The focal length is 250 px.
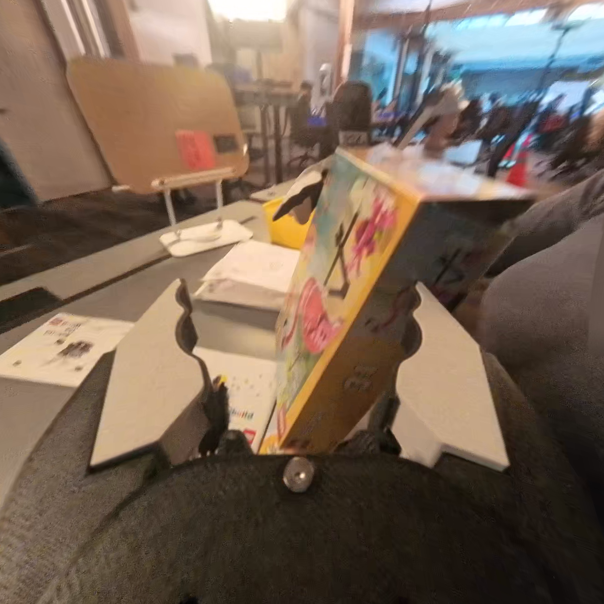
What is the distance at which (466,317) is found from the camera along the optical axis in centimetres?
44.6

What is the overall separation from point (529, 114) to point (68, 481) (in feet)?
8.179

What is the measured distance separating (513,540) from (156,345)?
99 millimetres

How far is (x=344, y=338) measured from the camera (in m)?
0.152

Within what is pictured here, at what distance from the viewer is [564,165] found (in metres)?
3.631

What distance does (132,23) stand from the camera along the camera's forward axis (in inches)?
142.53

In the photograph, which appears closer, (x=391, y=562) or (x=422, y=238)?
(x=391, y=562)

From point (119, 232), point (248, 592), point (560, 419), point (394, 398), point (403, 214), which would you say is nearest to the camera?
point (248, 592)

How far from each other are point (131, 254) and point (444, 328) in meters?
0.737

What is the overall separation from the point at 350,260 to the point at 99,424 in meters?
0.140

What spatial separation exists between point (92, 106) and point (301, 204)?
463 millimetres

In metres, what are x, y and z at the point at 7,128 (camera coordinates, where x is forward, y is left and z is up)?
(2.651, 3.085, 1.815)

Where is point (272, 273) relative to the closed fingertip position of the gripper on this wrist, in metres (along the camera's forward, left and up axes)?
(0.335, 0.057, 0.039)

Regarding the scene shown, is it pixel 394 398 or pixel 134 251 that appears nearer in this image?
pixel 394 398

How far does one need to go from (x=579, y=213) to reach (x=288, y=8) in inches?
39.31

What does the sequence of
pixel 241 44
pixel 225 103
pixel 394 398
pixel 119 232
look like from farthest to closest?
pixel 119 232
pixel 241 44
pixel 225 103
pixel 394 398

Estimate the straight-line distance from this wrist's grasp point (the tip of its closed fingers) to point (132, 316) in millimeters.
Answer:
429

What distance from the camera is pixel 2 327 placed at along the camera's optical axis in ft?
1.396

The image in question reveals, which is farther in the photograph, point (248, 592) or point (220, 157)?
point (220, 157)

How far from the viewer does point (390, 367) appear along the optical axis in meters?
0.170

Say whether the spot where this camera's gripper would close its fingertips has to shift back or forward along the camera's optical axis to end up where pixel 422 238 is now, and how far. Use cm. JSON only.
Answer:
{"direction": "back", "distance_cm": 3.5}

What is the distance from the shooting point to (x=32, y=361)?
0.369 m

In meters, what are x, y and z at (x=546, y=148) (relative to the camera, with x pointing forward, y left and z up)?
(3.976, -3.833, 2.416)

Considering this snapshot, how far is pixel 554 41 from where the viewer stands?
12.680ft

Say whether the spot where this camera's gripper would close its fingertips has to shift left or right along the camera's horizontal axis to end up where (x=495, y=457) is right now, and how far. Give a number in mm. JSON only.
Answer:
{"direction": "right", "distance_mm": 43}

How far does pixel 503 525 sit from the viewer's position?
0.153 feet

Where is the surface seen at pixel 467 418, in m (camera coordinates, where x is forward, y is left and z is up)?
(0.064, -0.042, -0.030)
